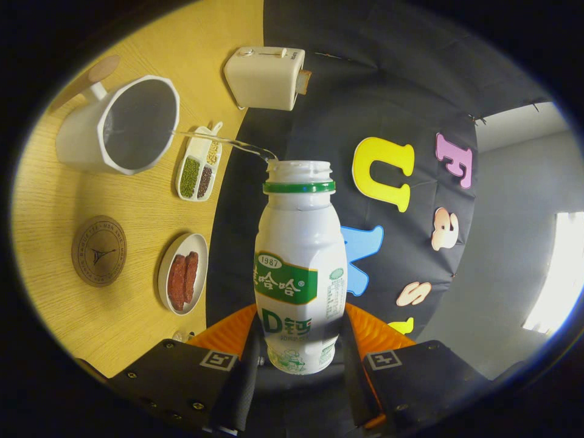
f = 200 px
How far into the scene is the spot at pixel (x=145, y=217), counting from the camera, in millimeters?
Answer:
287 mm
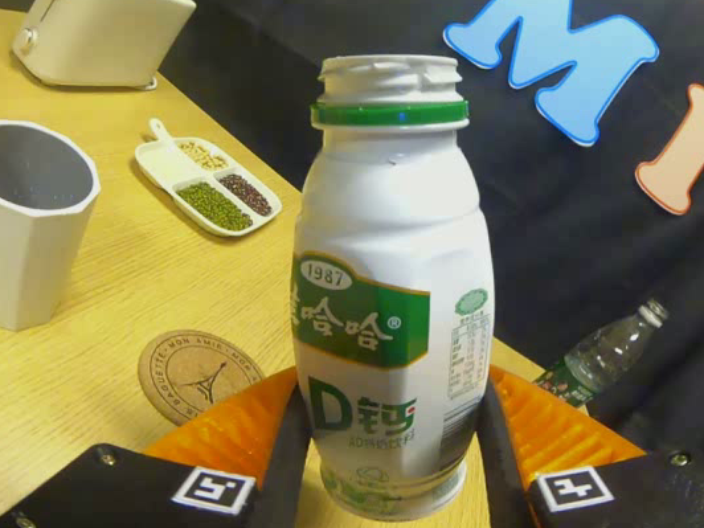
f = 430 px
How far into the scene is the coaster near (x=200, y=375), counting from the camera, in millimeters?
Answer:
306 mm
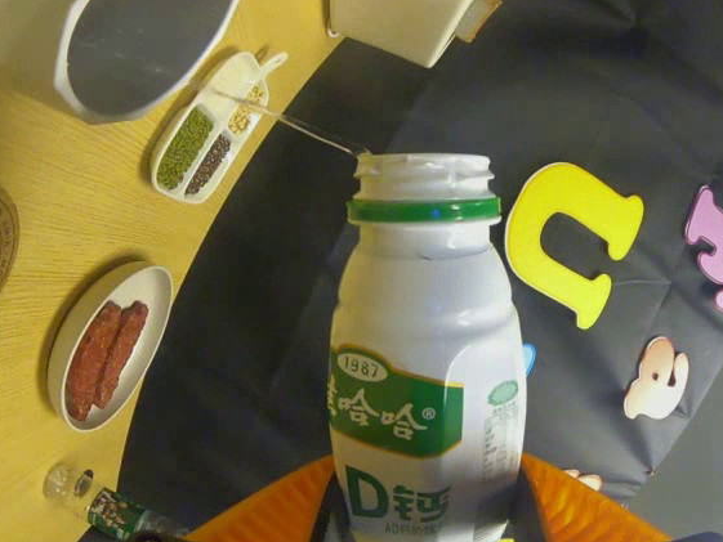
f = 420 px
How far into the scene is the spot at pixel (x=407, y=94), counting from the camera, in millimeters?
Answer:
803 mm
